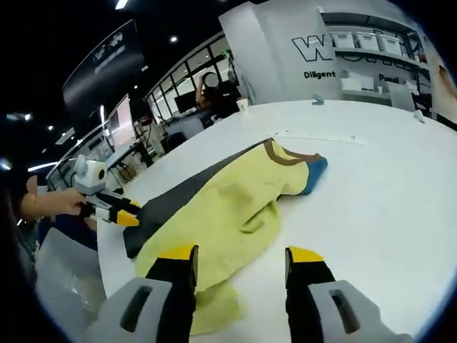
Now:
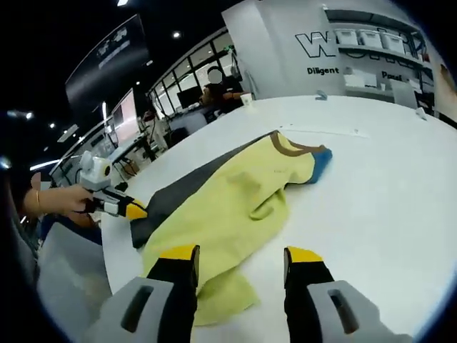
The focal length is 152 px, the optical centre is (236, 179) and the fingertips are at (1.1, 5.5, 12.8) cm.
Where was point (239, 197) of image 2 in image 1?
[230, 209]
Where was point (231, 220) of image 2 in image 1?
[222, 233]
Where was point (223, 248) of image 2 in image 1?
[214, 261]
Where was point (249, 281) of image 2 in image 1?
[239, 293]
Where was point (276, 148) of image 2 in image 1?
[270, 156]
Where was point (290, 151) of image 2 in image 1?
[284, 160]
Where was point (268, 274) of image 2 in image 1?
[259, 288]
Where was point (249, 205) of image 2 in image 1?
[240, 218]
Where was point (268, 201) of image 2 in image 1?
[260, 213]
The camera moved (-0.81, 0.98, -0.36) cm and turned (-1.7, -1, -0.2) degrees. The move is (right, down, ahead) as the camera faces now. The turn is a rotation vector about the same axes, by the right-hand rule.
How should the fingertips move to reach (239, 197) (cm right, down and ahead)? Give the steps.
Match in image 1: (230, 209)
Lens distortion: small
Corrected for the turn = (230, 209) rotated by (1.7, 1, 0.2) degrees = (233, 204)
Parallax in y = 204 - 197 = 7 px, too small to triangulate
Depth by eye ≈ 21.5 cm
Right of the camera = (x - centre x) × depth / focal length = (239 - 236) × 21.5 / 152 = 0.4 cm
Down from the camera = (y - centre y) × depth / focal length = (197 - 179) × 21.5 / 152 = 2.5 cm
From the fingertips = (right, down, depth) - fingertips = (0.4, 2.5, 21.5) - (1.1, 5.5, 12.8) = (-0.7, -3.0, 8.7) cm
Between the fingers? no
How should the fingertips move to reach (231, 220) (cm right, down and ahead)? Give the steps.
Match in image 1: (222, 233)
Lens distortion: small
Corrected for the turn = (222, 233) rotated by (1.7, 1, 0.2) degrees = (225, 228)
Parallax in y = 228 - 220 = 8 px, too small to triangulate
Depth by eye ≈ 19.1 cm
Right of the camera ≈ -0.6 cm
Down from the camera ≈ 5.3 cm
From the fingertips = (right, down, depth) - fingertips = (-0.6, 5.3, 19.1) - (1.1, 5.5, 12.8) = (-1.7, -0.2, 6.3) cm
Between the fingers? no
